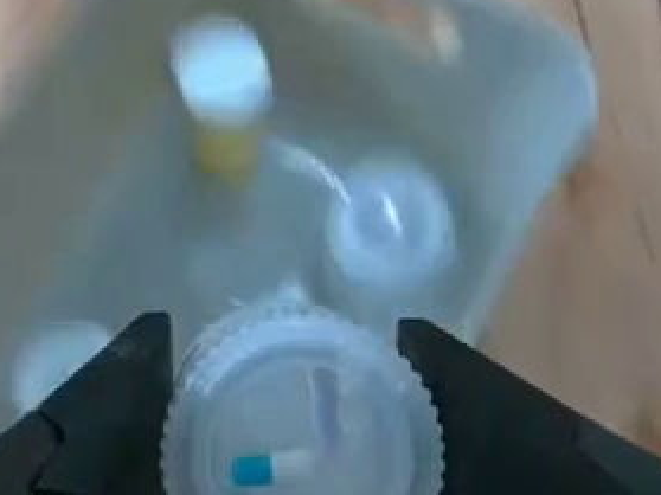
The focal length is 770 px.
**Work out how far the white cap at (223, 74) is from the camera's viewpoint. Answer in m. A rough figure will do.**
0.22 meters

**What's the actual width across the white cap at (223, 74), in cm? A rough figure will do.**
3 centimeters

